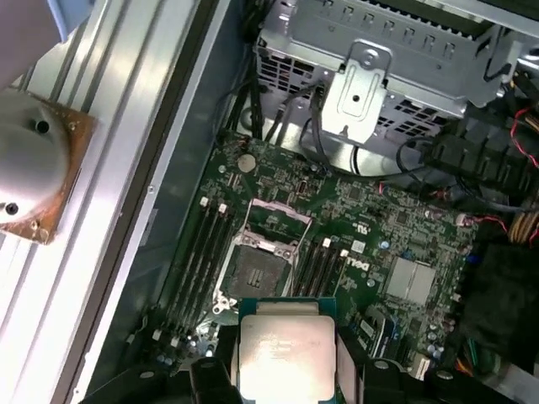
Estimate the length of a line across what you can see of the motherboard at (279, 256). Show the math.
True size ~ 30.5 cm
Endpoints: (183, 226), (450, 311)
Size in pixels = sqrt((450 - 183)**2 + (311 - 226)**2) = 280 px
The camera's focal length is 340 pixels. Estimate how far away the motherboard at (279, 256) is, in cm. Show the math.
Depth = focal length * true size / size in pixels = 340 * 30.5 / 280 = 37.0 cm
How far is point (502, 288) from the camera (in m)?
0.299
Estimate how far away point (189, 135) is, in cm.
26.9
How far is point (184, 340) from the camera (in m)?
0.351
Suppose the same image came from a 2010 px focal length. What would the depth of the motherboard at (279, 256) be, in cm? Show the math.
Depth = focal length * true size / size in pixels = 2010 * 30.5 / 280 = 218.9 cm
